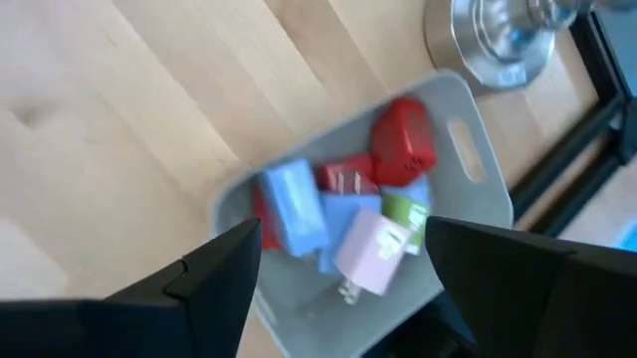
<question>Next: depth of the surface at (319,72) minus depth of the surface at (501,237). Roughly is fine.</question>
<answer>Around 8 inches deeper.</answer>
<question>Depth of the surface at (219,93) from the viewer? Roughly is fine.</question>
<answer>10 inches from the camera.</answer>
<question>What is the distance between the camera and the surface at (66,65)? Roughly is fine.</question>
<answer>Close to 9 inches.</answer>
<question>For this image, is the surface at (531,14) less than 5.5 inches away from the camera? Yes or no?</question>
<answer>No.</answer>
